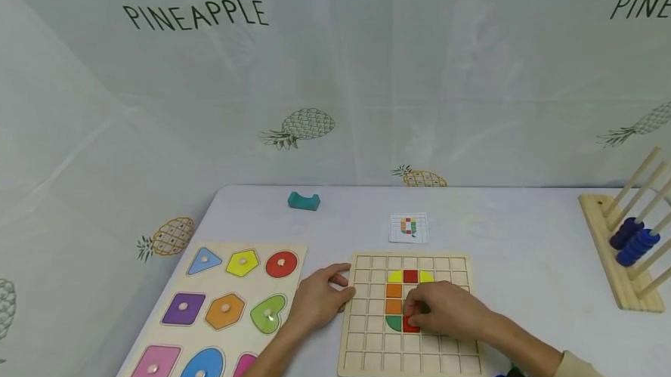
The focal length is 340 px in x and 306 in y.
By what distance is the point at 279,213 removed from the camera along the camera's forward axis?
0.770 m

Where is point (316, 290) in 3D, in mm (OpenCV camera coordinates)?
(-27, 173, 566)

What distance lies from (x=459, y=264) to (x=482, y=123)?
11.33 inches

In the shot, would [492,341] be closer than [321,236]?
Yes

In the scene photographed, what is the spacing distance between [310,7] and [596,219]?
2.214 feet

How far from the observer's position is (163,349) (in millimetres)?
618

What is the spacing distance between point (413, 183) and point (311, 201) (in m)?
0.230

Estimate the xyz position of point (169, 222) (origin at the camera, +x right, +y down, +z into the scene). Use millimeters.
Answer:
(-322, 71, 748)

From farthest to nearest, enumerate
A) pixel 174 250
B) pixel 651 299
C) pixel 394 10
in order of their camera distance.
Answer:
1. pixel 174 250
2. pixel 651 299
3. pixel 394 10

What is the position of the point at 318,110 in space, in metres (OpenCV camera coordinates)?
(-0.028, -0.148, 0.585)

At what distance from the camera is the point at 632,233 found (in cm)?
54.5

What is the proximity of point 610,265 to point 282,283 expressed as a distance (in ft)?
1.933

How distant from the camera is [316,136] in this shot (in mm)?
650

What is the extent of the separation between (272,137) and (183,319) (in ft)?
1.213

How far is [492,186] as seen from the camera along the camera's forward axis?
736 millimetres

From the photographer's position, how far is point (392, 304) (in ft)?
1.965

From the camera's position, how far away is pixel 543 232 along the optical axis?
64.0 cm

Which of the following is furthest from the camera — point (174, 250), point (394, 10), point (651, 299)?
point (174, 250)

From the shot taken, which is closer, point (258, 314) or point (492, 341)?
point (492, 341)

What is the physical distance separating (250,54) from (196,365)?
0.521m

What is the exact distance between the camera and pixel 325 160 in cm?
71.1

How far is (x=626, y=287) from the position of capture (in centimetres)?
53.7

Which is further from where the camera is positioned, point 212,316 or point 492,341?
point 212,316
